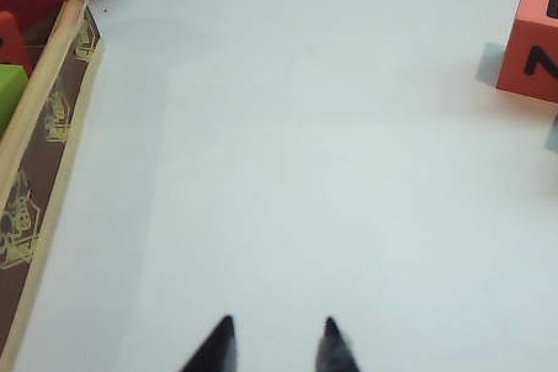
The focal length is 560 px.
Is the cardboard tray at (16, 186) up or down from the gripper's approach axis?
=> down
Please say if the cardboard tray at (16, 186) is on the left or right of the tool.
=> left
